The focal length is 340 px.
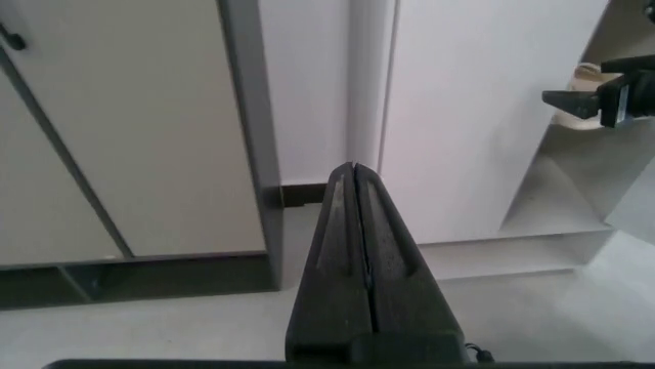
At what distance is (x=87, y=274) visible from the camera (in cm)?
59.7

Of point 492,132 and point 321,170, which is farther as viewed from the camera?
point 321,170

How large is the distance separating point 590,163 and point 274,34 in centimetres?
62.8

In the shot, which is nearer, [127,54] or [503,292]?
[127,54]

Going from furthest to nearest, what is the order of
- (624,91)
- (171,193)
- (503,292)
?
(503,292), (171,193), (624,91)

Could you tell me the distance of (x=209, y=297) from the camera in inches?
24.86

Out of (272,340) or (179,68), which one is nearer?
(179,68)

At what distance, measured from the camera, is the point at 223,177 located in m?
0.452

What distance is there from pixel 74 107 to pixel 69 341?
437mm

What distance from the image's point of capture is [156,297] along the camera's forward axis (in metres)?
0.620

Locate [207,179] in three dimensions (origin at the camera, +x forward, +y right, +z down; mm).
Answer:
(452, -163, -13)

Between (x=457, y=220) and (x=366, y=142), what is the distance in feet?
0.696

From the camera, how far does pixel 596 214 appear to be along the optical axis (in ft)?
2.009

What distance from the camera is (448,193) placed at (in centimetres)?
51.0

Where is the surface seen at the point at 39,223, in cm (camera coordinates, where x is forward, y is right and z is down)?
(47.5, -41.4, 5.0)

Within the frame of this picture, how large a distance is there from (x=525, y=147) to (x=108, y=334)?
0.737m

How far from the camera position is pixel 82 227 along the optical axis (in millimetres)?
487

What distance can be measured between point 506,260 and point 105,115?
28.18 inches

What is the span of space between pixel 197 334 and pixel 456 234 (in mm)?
484

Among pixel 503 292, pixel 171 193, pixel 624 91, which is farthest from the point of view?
pixel 503 292

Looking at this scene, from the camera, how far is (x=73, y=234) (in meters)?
0.494

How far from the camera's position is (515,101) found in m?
0.414

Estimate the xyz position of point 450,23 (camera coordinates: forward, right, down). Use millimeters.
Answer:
(347, 129, -173)
